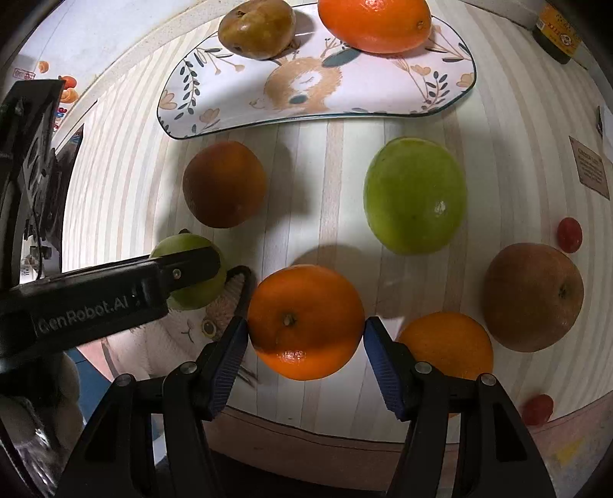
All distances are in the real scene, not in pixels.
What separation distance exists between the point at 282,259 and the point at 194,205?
2.61 inches

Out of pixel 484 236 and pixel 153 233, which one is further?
pixel 153 233

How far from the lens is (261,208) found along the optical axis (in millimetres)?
159

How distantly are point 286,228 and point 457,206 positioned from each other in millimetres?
104

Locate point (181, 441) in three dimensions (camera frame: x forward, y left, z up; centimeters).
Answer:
(3.7, 2.9, -4.2)

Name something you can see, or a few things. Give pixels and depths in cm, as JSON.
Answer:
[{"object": "striped table", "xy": [333, 153], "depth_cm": 14.5}, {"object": "orange", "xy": [305, 320], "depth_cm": 9.8}]

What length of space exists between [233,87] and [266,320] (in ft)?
0.630

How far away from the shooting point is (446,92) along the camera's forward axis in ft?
0.342

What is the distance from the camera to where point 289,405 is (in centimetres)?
15.5

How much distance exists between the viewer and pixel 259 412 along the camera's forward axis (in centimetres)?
16.2

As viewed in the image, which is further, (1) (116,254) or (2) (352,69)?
(1) (116,254)

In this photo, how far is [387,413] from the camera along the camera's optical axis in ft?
0.443

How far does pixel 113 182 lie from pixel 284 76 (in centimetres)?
24.8

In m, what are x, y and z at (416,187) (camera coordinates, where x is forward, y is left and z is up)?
(0.089, -0.047, 0.031)

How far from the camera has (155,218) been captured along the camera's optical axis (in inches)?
7.49

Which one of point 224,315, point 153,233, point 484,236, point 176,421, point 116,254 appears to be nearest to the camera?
point 176,421

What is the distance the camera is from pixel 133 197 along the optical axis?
0.666 ft

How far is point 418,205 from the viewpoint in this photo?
0.090 metres
